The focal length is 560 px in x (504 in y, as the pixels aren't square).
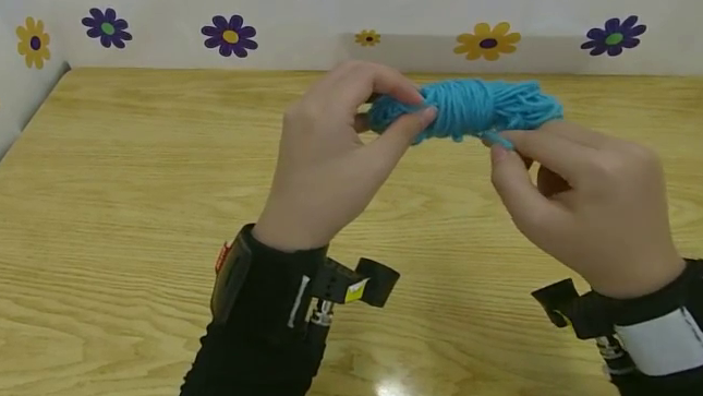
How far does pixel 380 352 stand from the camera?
44.1cm

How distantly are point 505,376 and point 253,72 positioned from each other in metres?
0.48

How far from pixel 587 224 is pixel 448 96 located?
0.10 meters

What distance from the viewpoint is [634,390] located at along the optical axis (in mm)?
331

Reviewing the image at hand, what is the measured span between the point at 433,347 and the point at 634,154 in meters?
0.23

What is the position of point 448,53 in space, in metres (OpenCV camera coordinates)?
(0.113, -0.189, 0.656)

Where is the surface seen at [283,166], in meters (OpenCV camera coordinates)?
(-0.037, -0.019, 0.298)

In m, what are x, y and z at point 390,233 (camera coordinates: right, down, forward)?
(0.035, 0.036, 0.522)

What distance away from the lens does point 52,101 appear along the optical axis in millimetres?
662

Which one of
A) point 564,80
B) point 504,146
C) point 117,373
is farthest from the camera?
point 564,80

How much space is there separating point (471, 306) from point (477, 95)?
22.5 cm

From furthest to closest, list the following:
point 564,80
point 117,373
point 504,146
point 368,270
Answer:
1. point 564,80
2. point 117,373
3. point 368,270
4. point 504,146

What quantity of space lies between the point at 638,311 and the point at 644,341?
16mm

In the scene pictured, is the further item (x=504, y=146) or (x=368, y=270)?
(x=368, y=270)

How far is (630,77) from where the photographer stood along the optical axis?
0.70 m

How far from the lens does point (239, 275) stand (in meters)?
0.28

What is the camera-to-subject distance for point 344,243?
0.52 m

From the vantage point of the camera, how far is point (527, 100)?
0.32 metres

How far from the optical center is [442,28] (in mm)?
628

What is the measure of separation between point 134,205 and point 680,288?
45.1 cm

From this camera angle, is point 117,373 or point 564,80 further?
point 564,80

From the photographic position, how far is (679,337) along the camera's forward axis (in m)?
0.29
